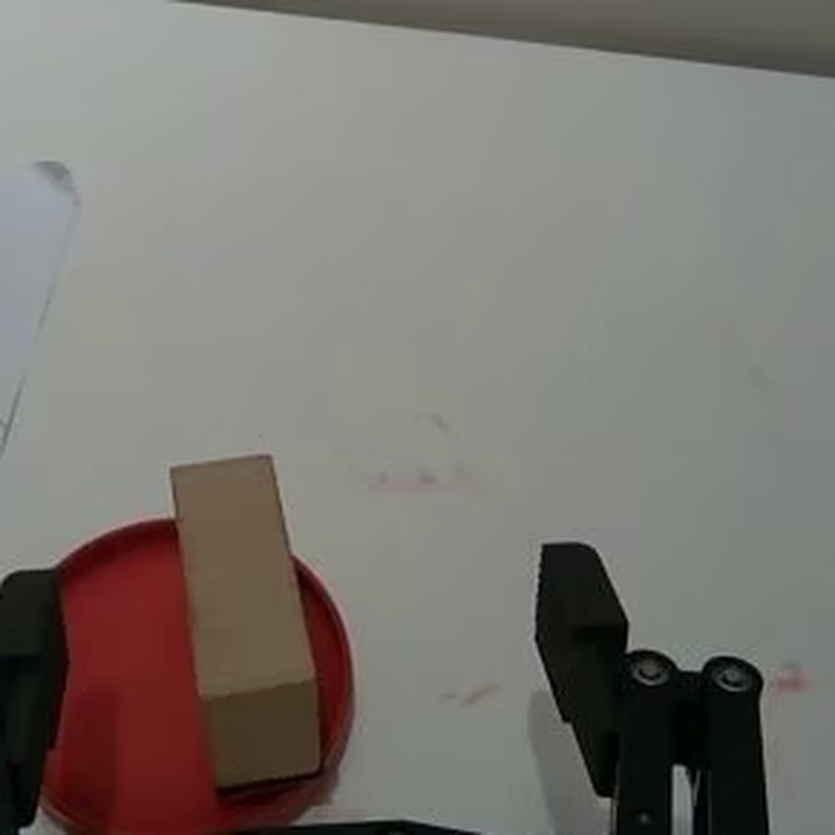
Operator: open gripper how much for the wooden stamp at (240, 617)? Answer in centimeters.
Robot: about 1.8 cm
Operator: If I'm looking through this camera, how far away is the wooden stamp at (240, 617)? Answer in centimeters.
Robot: about 17.9 cm
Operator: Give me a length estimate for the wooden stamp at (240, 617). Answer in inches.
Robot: about 2.1 in
